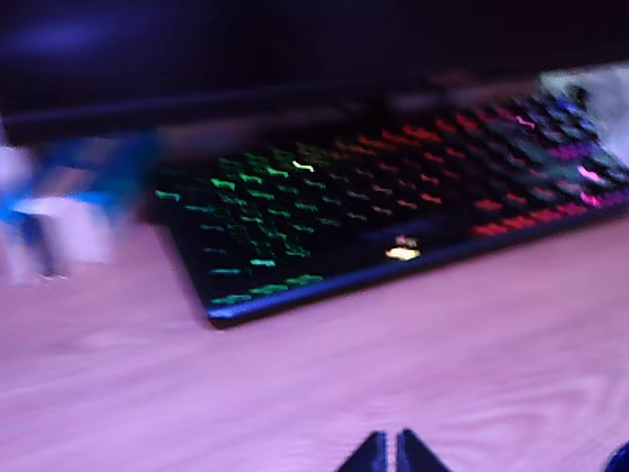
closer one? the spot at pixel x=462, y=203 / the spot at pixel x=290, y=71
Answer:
the spot at pixel x=290, y=71
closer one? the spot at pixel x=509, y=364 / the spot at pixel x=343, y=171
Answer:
the spot at pixel x=509, y=364
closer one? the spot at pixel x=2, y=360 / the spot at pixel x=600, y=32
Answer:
the spot at pixel x=2, y=360
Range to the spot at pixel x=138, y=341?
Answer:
0.432 m
